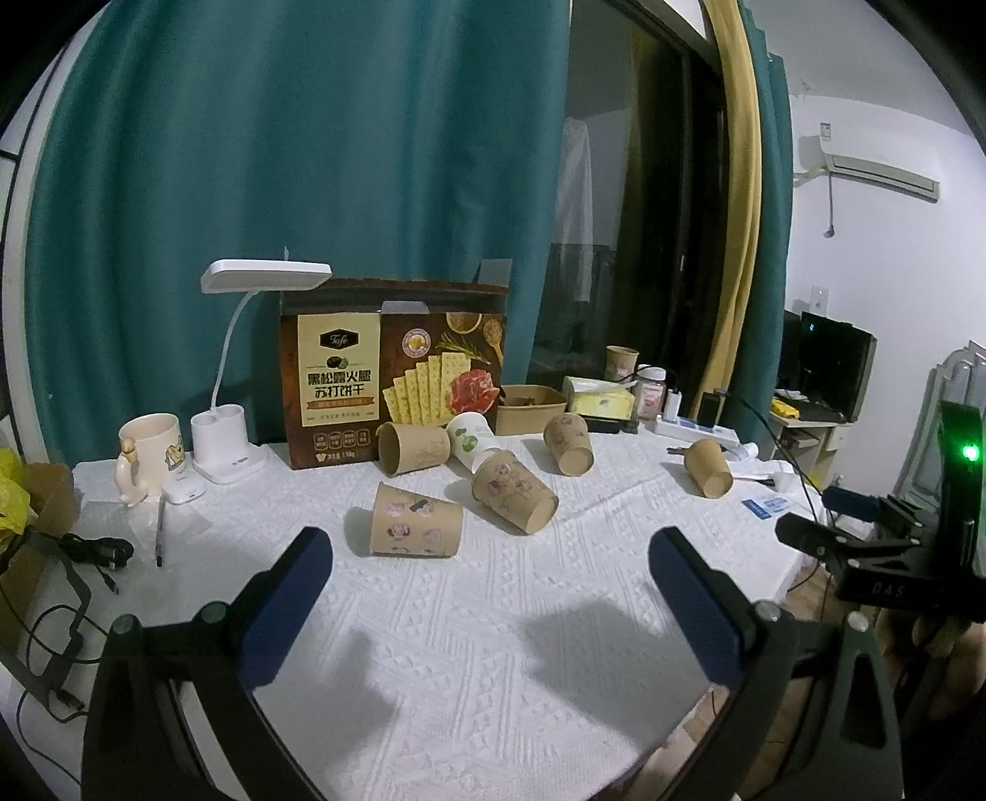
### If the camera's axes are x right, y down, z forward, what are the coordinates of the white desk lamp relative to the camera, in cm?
(-36.7, 5.1, 44.1)

